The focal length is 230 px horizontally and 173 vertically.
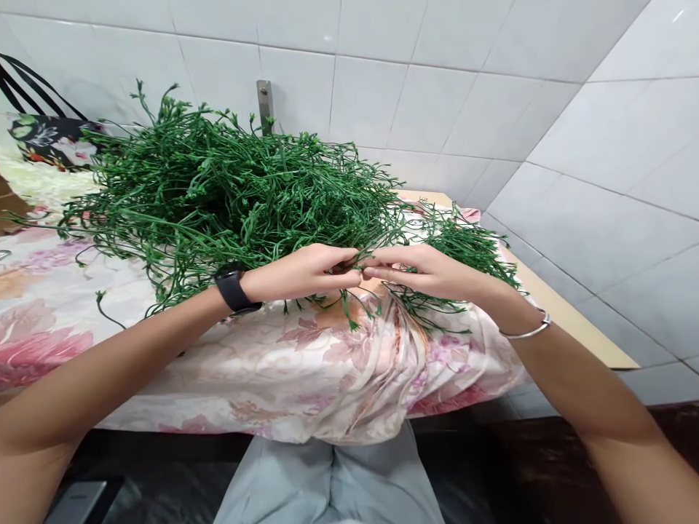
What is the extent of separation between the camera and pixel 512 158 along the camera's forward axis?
0.64 metres

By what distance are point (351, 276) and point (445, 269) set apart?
8.2 cm

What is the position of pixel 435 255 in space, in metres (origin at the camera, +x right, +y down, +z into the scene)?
(0.076, -0.007, 0.207)

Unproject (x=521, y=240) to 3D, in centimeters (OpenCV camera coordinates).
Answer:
(46.8, -7.8, 64.9)

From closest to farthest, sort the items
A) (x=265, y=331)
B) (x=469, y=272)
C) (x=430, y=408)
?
1. (x=469, y=272)
2. (x=265, y=331)
3. (x=430, y=408)

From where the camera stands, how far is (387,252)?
0.717 ft

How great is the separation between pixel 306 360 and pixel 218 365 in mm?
82

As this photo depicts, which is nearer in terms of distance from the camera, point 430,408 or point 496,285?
point 496,285

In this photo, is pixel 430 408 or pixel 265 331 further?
pixel 430 408

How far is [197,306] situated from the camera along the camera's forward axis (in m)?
0.17

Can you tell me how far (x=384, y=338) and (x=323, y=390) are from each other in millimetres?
99

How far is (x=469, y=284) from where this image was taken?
0.20 m

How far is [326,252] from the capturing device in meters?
0.20

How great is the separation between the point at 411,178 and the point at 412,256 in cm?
57.9

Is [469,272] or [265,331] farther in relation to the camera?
[265,331]

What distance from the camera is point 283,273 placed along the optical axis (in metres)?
0.18

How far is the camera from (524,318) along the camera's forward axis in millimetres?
205

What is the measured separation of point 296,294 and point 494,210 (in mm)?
800

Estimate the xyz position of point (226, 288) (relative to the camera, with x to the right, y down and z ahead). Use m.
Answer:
(-0.095, 0.027, 0.173)

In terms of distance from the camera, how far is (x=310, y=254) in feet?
0.65

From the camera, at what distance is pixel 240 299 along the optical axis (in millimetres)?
176

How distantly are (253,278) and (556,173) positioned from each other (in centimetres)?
75.0

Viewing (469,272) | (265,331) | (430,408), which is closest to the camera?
(469,272)
